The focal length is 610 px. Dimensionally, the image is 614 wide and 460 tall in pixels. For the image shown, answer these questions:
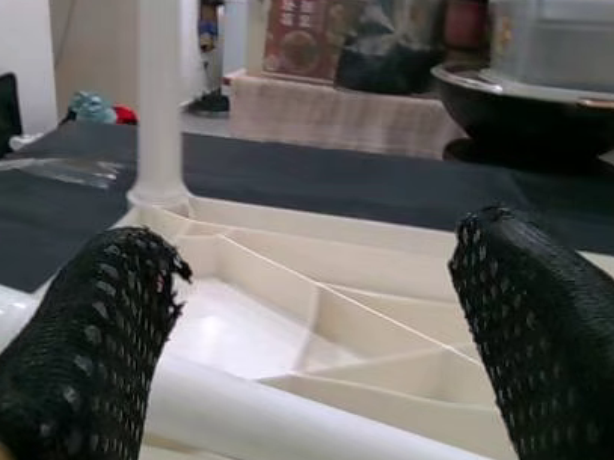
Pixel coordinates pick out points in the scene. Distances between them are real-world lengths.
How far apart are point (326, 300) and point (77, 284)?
0.325m

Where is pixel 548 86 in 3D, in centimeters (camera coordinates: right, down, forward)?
(32.8, -19.7, 85.2)

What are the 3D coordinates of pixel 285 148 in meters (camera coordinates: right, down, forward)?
(-0.031, -0.110, 0.817)

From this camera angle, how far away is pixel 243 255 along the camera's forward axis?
43.4 centimetres

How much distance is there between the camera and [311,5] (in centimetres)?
112.1

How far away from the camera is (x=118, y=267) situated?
0.082 meters

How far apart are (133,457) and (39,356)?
23 mm

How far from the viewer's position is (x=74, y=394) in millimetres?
62

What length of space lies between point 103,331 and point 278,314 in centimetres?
34.6

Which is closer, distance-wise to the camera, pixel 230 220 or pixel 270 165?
pixel 230 220

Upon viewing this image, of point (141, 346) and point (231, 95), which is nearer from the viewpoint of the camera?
point (141, 346)

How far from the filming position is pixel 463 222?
0.103 meters

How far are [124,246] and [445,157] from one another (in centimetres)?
88.8

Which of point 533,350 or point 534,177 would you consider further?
point 534,177

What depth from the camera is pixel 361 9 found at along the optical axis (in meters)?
1.107

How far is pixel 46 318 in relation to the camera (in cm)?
6.9

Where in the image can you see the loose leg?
[278,426]

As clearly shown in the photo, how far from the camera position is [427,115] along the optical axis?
3.769 ft
